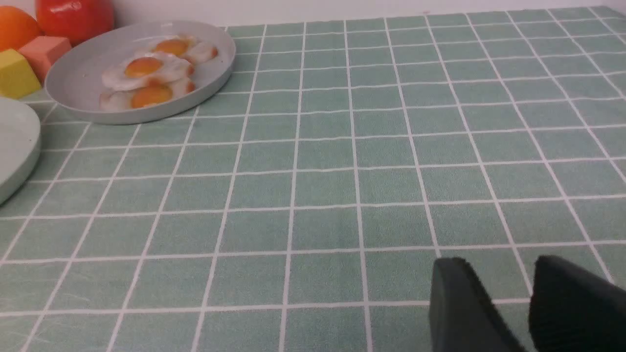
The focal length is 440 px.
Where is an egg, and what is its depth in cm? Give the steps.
Position in the image: (146, 68)
Opposite edges: (101, 78), (188, 62)
Size in the image = sqrt((188 - 101)^2 + (78 - 62)^2) = 88 px
Actual size: about 8.6 cm
Depth = focal length * actual size / size in the image = 440 * 8.6 / 88 = 43.0 cm
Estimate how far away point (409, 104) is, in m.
0.408
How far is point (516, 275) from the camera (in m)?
0.269
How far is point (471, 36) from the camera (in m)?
0.498
